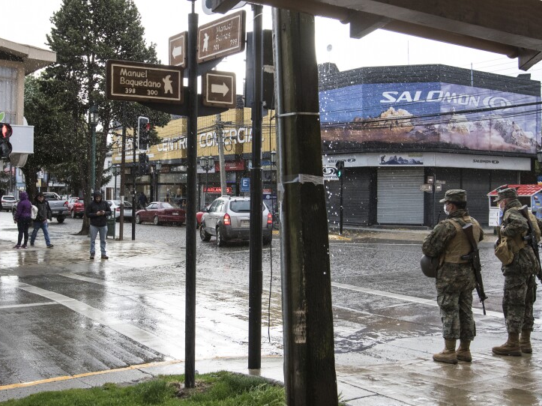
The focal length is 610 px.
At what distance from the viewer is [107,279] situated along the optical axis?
12645 millimetres

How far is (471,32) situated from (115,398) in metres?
3.64

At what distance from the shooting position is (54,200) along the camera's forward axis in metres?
38.8

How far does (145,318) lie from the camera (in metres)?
8.51

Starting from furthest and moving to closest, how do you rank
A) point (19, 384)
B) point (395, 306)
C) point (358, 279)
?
point (358, 279)
point (395, 306)
point (19, 384)

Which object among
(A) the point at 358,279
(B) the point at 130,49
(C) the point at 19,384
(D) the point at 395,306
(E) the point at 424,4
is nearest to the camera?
(E) the point at 424,4

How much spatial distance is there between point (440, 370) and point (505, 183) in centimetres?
3250

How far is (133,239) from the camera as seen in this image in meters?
22.2

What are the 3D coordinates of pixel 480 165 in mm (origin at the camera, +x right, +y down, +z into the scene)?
(11639, -2058, 34119)

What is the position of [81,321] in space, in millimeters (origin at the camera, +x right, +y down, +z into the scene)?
(-2548, 1596, 8167)

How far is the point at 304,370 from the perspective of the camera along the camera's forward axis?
3.71 meters

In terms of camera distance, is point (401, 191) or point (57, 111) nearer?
point (57, 111)

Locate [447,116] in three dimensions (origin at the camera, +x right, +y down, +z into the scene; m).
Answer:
(9.33, -4.59, 32.55)

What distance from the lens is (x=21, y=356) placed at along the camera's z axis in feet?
21.0

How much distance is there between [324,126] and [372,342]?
27930 millimetres

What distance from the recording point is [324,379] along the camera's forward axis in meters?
3.74

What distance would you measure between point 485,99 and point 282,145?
3318 cm

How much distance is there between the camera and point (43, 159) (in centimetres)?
3785

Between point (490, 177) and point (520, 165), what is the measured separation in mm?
2291

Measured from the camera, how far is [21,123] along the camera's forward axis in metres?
21.1

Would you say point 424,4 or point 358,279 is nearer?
point 424,4

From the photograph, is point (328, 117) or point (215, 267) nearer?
point (215, 267)

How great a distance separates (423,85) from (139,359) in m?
28.9
